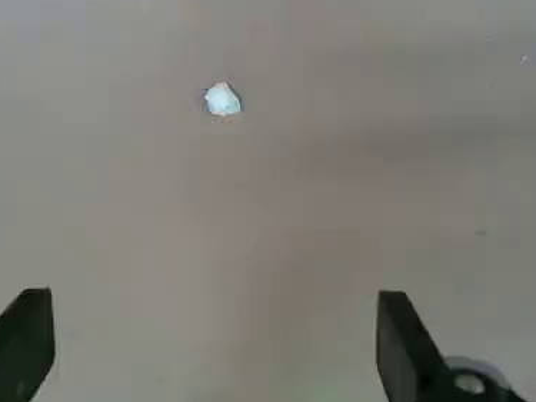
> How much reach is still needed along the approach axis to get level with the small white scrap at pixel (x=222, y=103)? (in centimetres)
41.7 cm
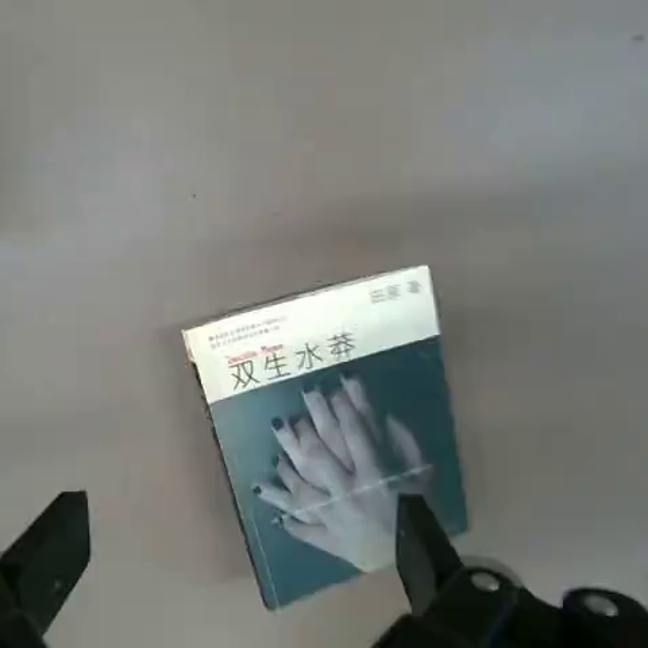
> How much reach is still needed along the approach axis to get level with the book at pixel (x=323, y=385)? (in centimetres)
19.6 cm
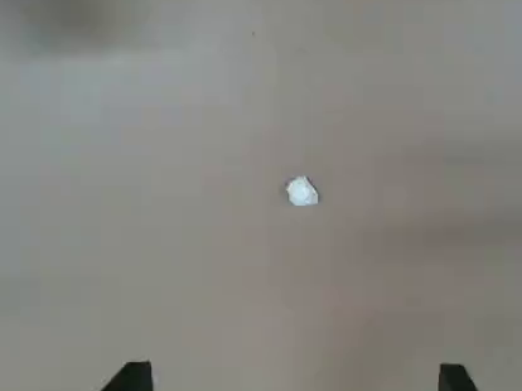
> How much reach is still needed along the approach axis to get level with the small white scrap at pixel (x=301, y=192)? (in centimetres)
41.3 cm
